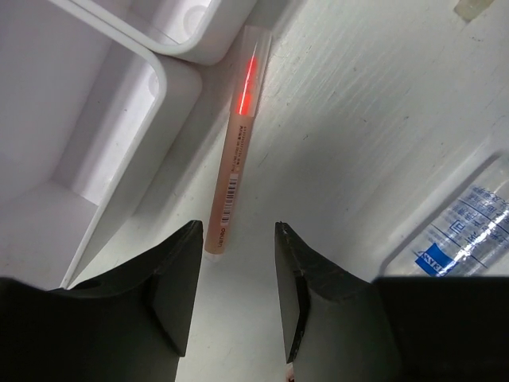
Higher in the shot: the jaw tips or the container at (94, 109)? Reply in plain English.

The container at (94, 109) is higher in the shot.

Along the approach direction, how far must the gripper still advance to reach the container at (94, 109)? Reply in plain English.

To be level with the container at (94, 109), the gripper must still advance 4.7 centimeters.

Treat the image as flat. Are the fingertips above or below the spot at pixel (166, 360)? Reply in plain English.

In the image, the fingertips are above the spot at pixel (166, 360).

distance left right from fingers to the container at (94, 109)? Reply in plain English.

With respect to the gripper tips, the lateral displacement of the container at (94, 109) is 7.1 centimeters to the left.

